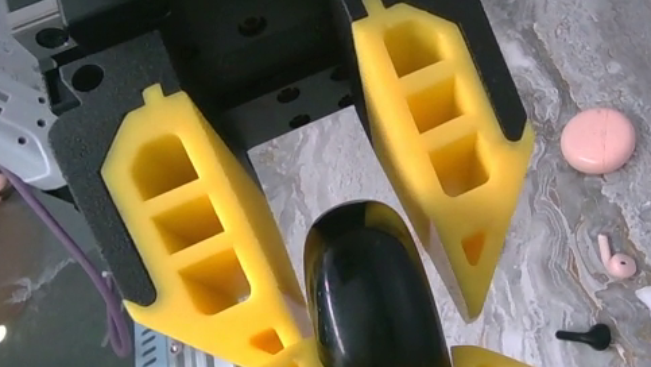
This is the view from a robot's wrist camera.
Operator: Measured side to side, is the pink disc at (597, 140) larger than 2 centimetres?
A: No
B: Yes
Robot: B
